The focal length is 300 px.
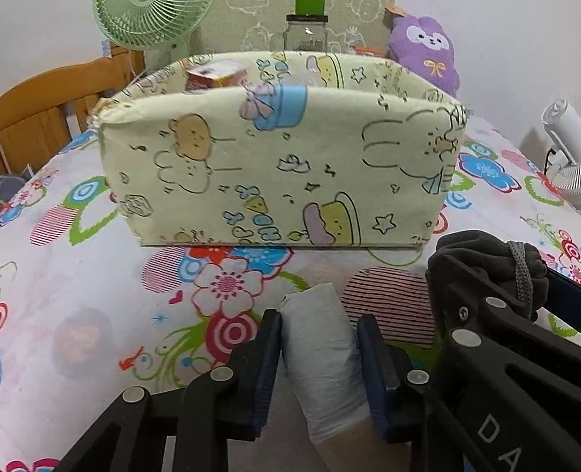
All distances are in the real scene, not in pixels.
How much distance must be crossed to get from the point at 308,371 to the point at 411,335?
68mm

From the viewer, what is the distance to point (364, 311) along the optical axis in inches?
5.83

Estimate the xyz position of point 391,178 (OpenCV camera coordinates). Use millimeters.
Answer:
(52, -30, 144)

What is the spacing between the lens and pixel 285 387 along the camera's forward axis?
0.390 ft

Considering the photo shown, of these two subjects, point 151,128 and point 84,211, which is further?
point 84,211

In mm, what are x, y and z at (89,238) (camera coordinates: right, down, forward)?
(-159, 1, 194)

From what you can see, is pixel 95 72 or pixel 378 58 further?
pixel 95 72

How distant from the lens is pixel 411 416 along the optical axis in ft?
0.189

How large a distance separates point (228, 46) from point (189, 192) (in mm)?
558

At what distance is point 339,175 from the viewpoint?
143 millimetres

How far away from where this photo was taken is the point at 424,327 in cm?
13.9

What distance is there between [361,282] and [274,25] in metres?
0.588

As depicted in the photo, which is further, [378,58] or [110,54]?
[110,54]

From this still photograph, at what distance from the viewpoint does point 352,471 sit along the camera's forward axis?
0.080 metres

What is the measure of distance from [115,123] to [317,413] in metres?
0.151

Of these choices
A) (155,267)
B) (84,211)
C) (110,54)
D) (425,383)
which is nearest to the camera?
(425,383)

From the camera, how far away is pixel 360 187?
148mm

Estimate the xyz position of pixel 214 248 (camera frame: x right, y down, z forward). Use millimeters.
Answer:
(-49, 8, 186)

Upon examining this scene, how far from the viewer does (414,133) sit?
12.4 centimetres

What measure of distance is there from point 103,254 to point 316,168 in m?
0.159

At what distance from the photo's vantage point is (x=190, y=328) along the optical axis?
0.142m

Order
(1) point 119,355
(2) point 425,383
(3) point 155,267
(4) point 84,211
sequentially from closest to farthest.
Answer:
(2) point 425,383
(1) point 119,355
(3) point 155,267
(4) point 84,211

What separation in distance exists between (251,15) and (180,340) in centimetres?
62.7
